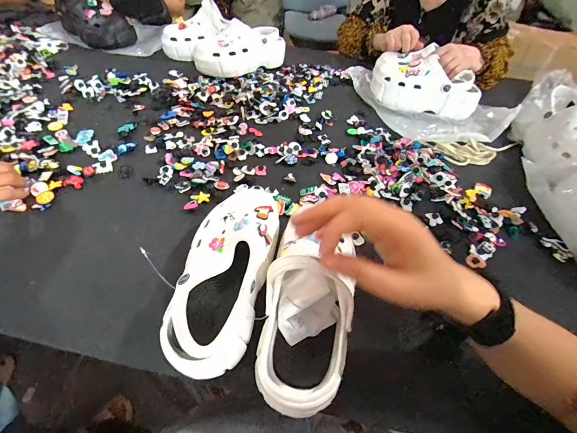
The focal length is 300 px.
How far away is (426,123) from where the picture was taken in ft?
2.111

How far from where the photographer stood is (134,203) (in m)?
0.502

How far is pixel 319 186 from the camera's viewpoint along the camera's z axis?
539 mm

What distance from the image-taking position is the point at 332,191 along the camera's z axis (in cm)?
54.0

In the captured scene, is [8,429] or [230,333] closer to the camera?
[230,333]

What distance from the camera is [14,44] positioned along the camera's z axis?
78.7 cm

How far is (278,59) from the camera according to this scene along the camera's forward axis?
2.787 ft

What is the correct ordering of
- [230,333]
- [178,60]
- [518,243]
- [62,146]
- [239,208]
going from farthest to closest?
[178,60] → [62,146] → [518,243] → [239,208] → [230,333]

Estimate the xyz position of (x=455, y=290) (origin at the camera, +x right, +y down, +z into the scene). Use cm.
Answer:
(12.8, 5.7, 22.8)

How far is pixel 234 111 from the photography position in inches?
26.68

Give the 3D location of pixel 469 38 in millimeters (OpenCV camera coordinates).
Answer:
(565, -557, 927)

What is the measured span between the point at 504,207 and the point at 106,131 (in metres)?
0.792

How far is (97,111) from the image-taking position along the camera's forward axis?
2.167 feet

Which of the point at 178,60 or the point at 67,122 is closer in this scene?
the point at 67,122

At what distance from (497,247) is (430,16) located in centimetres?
86.5

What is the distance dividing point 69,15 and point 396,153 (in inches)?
39.41

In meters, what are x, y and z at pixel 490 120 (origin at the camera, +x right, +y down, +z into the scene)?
(0.462, -0.221, 0.681)

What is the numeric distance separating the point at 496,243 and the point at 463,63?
482mm

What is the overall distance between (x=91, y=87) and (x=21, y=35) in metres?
0.373

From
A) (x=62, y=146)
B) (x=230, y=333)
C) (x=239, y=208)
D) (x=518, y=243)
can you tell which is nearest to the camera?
(x=230, y=333)

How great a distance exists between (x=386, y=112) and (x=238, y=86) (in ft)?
1.216

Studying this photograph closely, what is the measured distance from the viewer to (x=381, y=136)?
0.656 m

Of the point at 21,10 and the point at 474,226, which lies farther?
the point at 21,10
